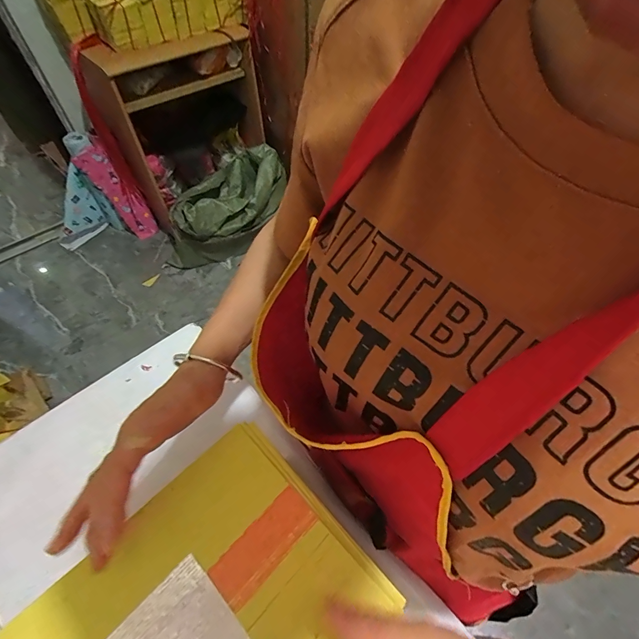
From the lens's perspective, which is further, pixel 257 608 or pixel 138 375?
pixel 138 375

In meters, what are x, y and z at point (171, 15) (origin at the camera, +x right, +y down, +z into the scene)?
(-0.575, -1.183, 1.374)

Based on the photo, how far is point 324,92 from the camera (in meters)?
0.203

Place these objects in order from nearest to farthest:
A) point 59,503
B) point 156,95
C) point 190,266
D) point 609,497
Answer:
point 609,497 → point 59,503 → point 156,95 → point 190,266

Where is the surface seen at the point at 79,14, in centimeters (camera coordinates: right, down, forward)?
(-90.0, -114.8, 133.4)

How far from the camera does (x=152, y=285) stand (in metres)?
1.769

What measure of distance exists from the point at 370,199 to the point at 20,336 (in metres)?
1.953

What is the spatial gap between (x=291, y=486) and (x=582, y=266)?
0.220m

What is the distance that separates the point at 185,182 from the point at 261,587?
6.703 feet

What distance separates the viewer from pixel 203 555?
0.769ft

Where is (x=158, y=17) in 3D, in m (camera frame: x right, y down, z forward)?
(-0.616, -1.158, 1.352)

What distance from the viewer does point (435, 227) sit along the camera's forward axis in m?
0.159

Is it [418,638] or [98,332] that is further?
[98,332]

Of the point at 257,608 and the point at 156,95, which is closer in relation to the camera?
the point at 257,608

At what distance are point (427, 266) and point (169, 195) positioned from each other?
2050 mm

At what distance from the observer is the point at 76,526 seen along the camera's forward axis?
0.233 metres

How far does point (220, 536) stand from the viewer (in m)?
0.239

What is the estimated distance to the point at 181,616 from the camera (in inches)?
8.71

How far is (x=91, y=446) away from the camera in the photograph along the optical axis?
1.402 feet

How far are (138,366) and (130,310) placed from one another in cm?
135.6

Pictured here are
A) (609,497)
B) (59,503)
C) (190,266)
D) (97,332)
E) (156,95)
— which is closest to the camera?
(609,497)

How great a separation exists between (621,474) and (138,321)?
1.775 m

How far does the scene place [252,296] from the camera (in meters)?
0.334
